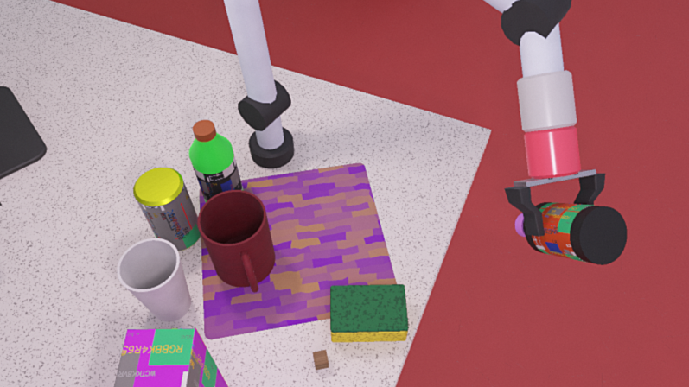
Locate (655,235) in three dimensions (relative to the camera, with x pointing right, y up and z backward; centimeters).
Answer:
(96.1, -13.0, -170.1)

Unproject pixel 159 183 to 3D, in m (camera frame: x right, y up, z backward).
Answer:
(-0.246, 0.013, -0.734)

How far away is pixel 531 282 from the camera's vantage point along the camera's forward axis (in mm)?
1609

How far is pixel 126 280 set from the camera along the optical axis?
0.682 metres

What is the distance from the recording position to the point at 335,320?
70.4cm

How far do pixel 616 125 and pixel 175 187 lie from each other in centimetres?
175.0

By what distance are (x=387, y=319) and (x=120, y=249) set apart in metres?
0.409

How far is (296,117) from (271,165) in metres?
0.125

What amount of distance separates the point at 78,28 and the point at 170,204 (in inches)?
24.56

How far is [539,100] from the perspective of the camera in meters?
0.591

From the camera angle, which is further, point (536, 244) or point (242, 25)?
point (242, 25)

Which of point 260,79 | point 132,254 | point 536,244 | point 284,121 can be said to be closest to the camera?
point 536,244

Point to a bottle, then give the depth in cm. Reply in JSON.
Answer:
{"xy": [213, 161], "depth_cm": 76.8}

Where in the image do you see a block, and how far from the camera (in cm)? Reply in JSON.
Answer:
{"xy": [321, 359], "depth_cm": 69.6}

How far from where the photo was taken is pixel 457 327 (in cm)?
152.7

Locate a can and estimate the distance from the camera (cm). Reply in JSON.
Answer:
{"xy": [168, 206], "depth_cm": 72.6}

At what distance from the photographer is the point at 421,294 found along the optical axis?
76.9 centimetres

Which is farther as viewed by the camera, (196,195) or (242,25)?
(196,195)

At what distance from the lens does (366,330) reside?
69.6cm

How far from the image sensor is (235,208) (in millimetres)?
770
